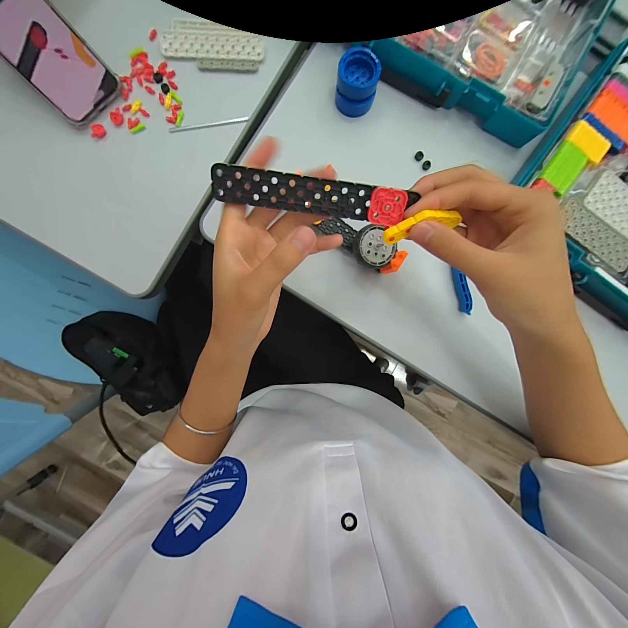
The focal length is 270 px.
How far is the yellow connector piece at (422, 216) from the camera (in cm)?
20.0
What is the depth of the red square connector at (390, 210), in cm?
20.0
